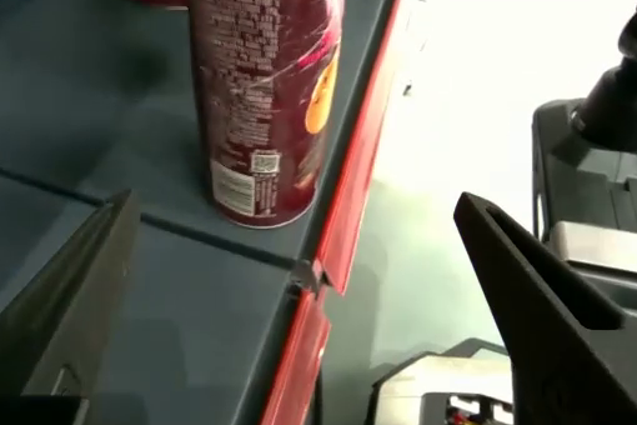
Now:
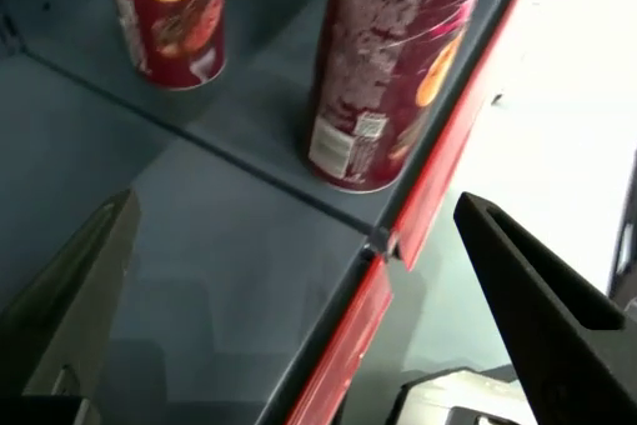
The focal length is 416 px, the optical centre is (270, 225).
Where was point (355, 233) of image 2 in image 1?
[277, 270]
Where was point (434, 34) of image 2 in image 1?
[303, 64]
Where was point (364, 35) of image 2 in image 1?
[232, 74]
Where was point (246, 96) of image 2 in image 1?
[141, 143]
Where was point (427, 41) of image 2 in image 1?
[298, 73]
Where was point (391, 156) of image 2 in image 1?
[297, 186]
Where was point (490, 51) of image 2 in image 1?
[380, 58]
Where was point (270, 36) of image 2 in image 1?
[159, 75]
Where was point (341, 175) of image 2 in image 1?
[251, 213]
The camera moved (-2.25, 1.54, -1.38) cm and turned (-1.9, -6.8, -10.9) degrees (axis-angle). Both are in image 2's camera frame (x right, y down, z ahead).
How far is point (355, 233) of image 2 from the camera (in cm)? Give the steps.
In image 1: (277, 270)
Lens distortion: small
Without the rotation = (277, 270) rotated by (1.9, 6.8, 10.9) degrees = (319, 262)
Disparity in x = 319 - 355 = -36 px
Pixels from centre = 319 - 270 = 49 px
Depth = (focal length · move right - pixels from centre · move ahead) / disparity = (416 · (-2.25) - 49 · (-1.38)) / (-36) = (-936 - (-67.62)) / (-36) = -868.38 / (-36) = 24.1 cm
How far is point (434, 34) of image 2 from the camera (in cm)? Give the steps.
In image 1: (303, 64)
Lens distortion: small
Without the rotation = (303, 64) rotated by (1.9, 6.8, 10.9) degrees = (386, 59)
Disparity in x = 386 - 434 = -48 px
Pixels from centre = 386 - 270 = 116 px
Depth = (focal length · move right - pixels from centre · move ahead) / disparity = (416 · (-2.25) - 116 · (-1.38)) / (-48) = (-936 - (-160.08)) / (-48) = -775.92 / (-48) = 16.2 cm
